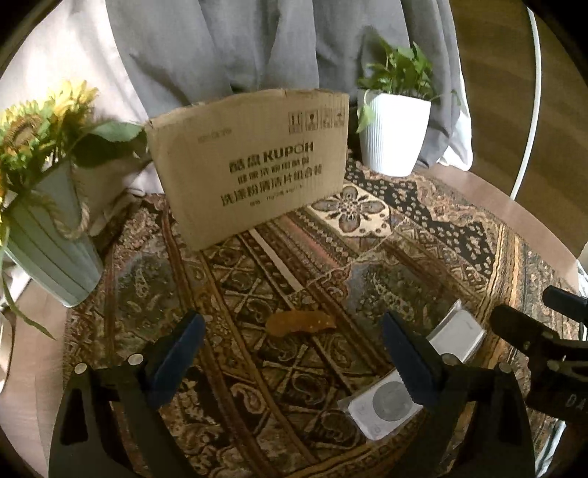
Prompt: Tell me which of pixel (103, 232) and pixel (141, 194) is more distant from the lens. Answer in JSON.
Response: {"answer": "pixel (141, 194)"}

Prompt: Range to pixel (247, 364)? (in inches) Roughly is fine. Answer in JSON.
Response: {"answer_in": 6}

Prompt: I'd like the distance from the camera to pixel (441, 321). (in inches) Roughly is fine. Answer in JSON.
Response: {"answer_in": 6}

Prompt: quick q: pixel (350, 149) under 8 inches from the cam? Answer in JSON.
Response: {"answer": false}

Prompt: Depth of pixel (225, 330) from the viewer? (in inches) Roughly is fine. Answer in JSON.
Response: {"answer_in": 7}

Prompt: Range to pixel (249, 224)? (in inches) Roughly is fine. Answer in JSON.
Response: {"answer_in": 10}

Prompt: Judging from the image, how far is pixel (103, 232) from pixel (441, 321)? (in inches) Roughly is fine. Answer in JSON.
Response: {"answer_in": 19}

